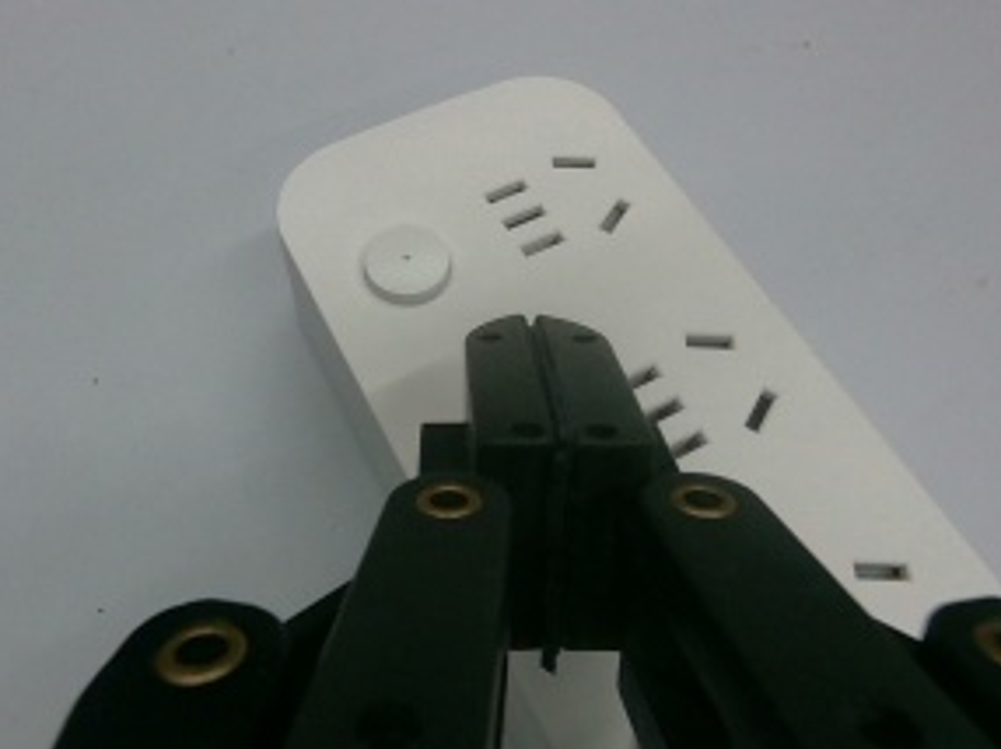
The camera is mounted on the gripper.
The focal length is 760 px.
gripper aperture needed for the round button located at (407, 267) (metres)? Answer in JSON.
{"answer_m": 0.014}
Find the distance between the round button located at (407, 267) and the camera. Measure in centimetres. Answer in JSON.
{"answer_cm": 12.4}
